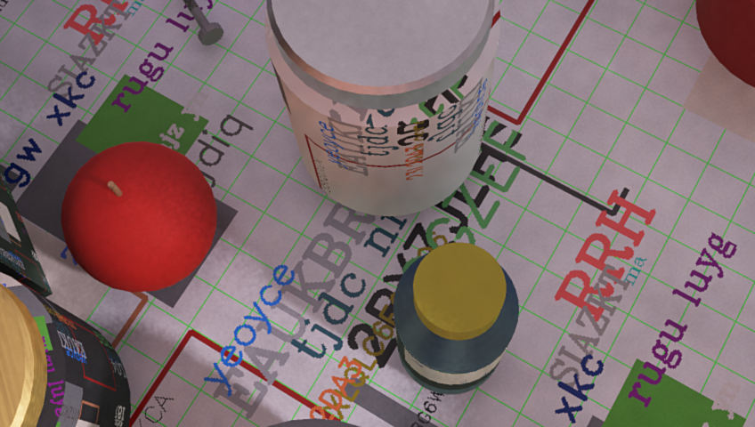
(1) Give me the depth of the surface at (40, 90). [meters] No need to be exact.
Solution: 0.43
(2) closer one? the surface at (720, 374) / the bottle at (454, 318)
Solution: bottle at (454, 318)
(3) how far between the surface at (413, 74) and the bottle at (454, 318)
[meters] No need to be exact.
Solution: 0.08
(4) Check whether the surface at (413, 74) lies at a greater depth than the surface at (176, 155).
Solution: No.
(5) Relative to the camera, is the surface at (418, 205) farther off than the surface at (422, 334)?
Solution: Yes.
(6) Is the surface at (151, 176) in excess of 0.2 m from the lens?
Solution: Yes.
